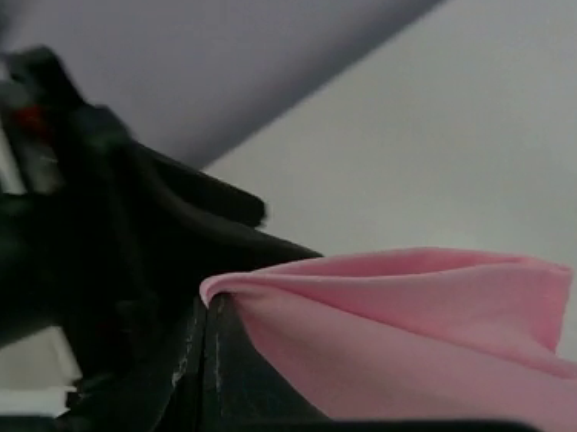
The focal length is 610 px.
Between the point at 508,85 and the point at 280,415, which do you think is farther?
the point at 508,85

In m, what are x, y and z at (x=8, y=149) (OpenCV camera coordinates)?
(-0.073, -0.018, 0.153)

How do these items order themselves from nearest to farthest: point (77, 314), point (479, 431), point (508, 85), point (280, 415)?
point (479, 431), point (280, 415), point (77, 314), point (508, 85)

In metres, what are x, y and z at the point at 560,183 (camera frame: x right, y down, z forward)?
(0.239, -0.029, 0.557)

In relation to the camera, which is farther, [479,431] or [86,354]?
[86,354]

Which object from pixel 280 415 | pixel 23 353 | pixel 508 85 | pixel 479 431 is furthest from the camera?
pixel 23 353

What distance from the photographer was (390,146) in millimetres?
633

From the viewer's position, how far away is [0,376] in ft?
2.244

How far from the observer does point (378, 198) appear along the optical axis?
24.19 inches

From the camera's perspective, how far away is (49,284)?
0.174m

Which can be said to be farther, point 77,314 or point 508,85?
point 508,85

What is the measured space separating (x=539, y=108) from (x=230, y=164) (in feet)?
1.058

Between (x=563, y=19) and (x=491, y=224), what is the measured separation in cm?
22.8

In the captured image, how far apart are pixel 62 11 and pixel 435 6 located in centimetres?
40.5

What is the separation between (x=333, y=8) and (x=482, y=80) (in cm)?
16.7

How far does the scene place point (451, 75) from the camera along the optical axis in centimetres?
64.1

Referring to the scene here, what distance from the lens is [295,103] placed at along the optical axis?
0.720 metres

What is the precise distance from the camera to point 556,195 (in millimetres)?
555

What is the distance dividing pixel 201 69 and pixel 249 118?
0.347 feet

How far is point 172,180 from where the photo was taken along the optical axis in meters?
0.247

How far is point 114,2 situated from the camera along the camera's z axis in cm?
52.2

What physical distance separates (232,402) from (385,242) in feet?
1.710

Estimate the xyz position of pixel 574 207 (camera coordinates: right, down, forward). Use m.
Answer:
(0.245, -0.007, 0.544)
